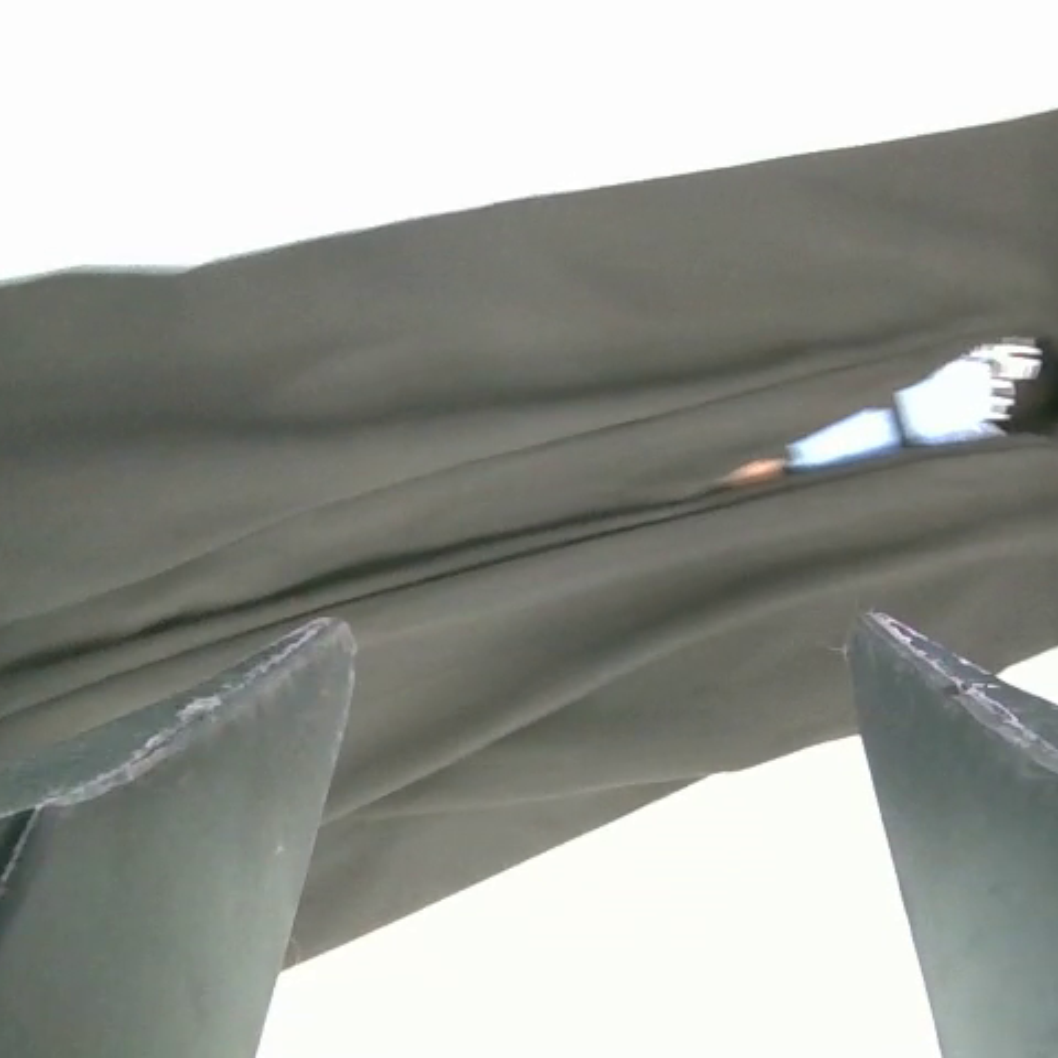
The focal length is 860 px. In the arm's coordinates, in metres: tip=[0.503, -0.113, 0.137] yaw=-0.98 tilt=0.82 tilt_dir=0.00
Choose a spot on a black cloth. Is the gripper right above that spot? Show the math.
Black cloth: pixel (450, 435)
Spot straight below the gripper: (399, 526)
Gap right in the image ≈ 0.014 m
Gap up in the image ≈ 0.025 m
Image right, in the arm's axes = (cos(yaw), sin(yaw)) = (cos(-0.98), sin(-0.98)) = (0.557, -0.830)
Image up, in the arm's axes = (-sin(yaw), cos(yaw)) = (0.830, 0.557)
Move = gap right · image right + gap up · image up = 0.014 · (0.557, -0.830) + 0.025 · (0.830, 0.557) = (0.029, 0.002) m
Target = tip + move = (0.503, -0.113) + (0.029, 0.002) = (0.532, -0.111) m
Distance to move = √(0.029² + 0.002²) = 0.029 m
Lined up (within 0.02 m)? 0.029 ≥ 0.02, so no
